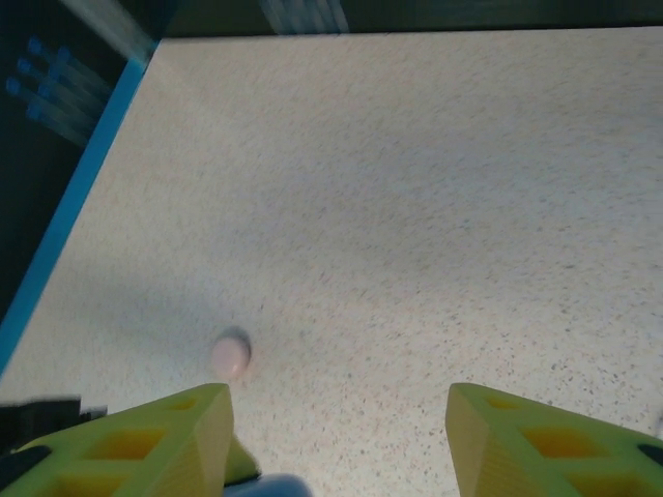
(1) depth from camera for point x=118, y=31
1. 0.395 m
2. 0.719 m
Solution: 2. 0.719 m
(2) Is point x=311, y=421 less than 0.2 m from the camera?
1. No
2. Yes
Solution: 1. No
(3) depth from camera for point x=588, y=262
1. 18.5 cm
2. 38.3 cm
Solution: 2. 38.3 cm
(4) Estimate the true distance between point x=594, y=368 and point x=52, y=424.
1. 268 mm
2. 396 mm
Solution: 2. 396 mm
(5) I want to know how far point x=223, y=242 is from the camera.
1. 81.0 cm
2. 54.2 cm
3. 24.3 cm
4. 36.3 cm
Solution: 2. 54.2 cm
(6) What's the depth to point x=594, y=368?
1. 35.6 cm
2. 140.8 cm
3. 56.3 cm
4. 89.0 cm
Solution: 1. 35.6 cm
